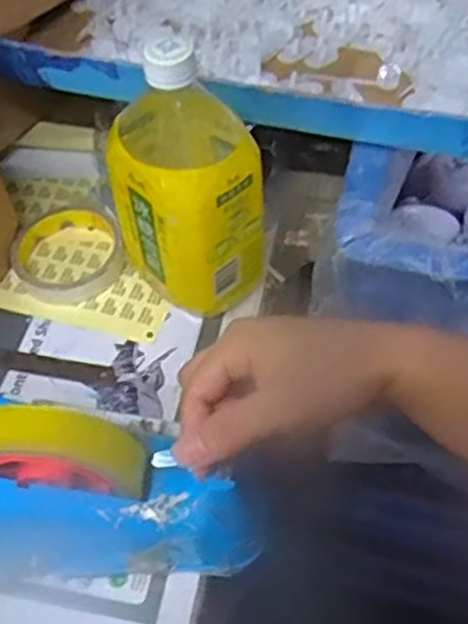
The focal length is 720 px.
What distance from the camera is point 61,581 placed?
1.383 feet

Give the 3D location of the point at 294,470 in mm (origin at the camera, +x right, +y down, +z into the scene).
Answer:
(46, 120, 541)

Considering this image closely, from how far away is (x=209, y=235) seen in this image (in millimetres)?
461

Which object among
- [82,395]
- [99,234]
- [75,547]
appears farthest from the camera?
[99,234]

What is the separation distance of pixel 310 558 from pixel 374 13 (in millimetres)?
426

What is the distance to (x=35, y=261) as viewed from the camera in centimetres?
58.5

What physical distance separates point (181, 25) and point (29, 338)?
0.271m

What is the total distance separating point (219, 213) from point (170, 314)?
0.421 feet

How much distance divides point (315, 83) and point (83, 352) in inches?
10.24

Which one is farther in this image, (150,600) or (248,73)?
(248,73)

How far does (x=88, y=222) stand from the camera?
23.68 inches

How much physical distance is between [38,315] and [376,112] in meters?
0.288

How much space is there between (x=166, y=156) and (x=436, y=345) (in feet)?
0.830

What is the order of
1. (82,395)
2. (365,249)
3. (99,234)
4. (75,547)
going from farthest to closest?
(99,234) → (82,395) → (365,249) → (75,547)

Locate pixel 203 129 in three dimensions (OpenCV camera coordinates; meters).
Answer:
(-0.021, -0.125, 0.492)

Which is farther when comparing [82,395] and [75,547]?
[82,395]

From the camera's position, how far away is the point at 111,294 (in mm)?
564

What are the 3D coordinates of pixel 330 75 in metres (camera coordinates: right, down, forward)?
(0.072, -0.177, 0.540)

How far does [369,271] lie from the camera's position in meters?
0.450

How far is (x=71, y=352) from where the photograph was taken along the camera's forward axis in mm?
535

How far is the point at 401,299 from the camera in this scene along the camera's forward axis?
462 millimetres

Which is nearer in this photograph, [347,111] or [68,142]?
[347,111]

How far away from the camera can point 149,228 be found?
19.13 inches
